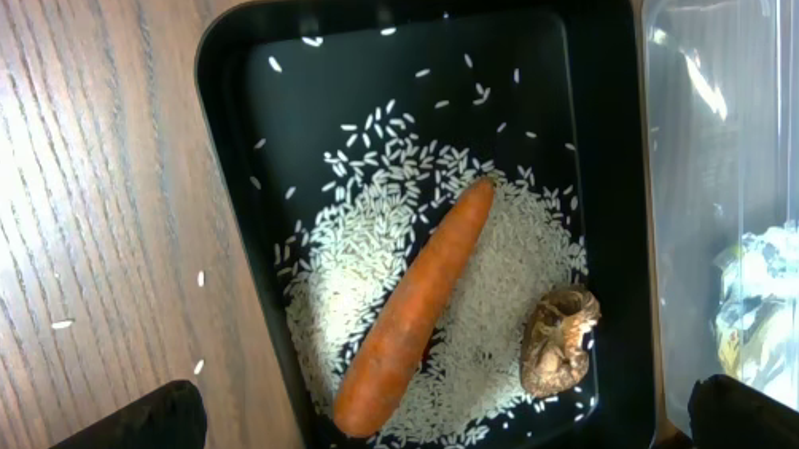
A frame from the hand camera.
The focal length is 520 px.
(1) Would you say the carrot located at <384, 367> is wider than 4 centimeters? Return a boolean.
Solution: false
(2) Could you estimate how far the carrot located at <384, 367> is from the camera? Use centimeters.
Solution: about 23.4 centimeters
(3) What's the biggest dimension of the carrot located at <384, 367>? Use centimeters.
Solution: about 13.2 centimeters
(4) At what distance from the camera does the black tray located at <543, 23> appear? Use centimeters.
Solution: about 25.8 centimeters
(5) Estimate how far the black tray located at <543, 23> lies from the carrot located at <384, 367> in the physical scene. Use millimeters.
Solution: about 183 millimeters
